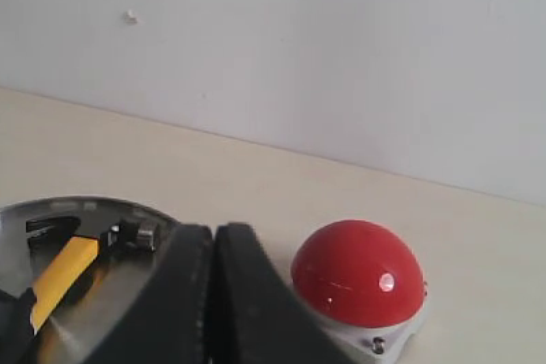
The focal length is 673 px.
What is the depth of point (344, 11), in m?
0.628
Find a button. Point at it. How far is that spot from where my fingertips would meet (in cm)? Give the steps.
Where the fingertips would meet: at (218, 272), depth: about 12.0 cm
Button: at (359, 278), depth: about 45.0 cm
Forward = object depth - fingertip depth = 45.0 - 12.0 = 33.0 cm
Right of the fingertips: about 9.8 cm
Down from the fingertips: about 9.6 cm
Distance = sqrt(forward^2 + right^2 + down^2) = sqrt(33.0^2 + 9.8^2 + 9.6^2) = 35.7 cm
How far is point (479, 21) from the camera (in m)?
0.579
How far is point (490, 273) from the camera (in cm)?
54.8
